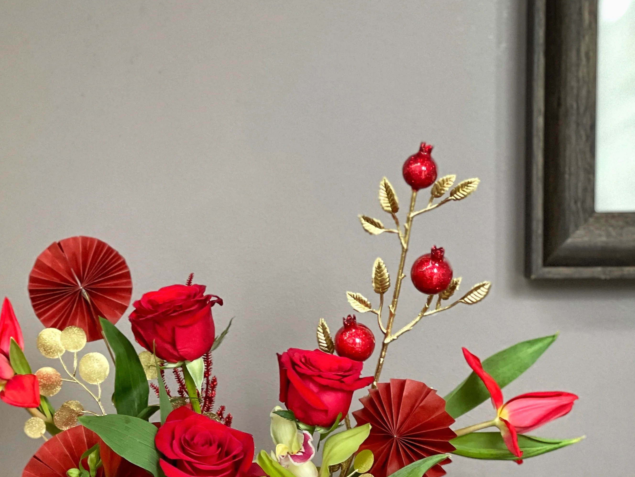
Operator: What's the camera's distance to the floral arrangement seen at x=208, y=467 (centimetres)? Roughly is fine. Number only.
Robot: 93
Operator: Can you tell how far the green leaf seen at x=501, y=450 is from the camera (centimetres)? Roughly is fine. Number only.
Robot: 100
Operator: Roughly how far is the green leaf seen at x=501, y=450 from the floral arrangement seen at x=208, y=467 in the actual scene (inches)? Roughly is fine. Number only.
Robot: 9
